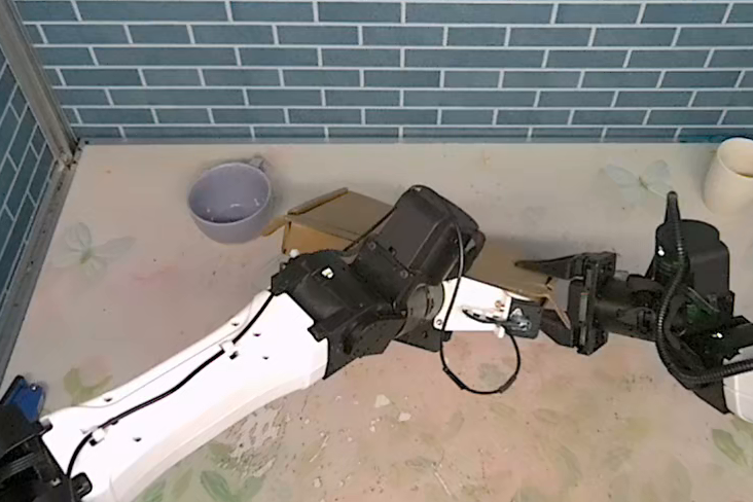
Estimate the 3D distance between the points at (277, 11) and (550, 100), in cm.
45.1
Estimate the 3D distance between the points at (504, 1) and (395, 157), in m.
0.302
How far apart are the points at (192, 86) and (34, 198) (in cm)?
31.0
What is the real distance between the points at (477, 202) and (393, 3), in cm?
32.5
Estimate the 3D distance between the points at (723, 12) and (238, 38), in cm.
71.2
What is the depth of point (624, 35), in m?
1.116
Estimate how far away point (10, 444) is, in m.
0.434
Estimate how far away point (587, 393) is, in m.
0.959
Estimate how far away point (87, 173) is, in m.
1.221
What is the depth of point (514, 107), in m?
1.231
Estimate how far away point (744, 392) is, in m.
0.626
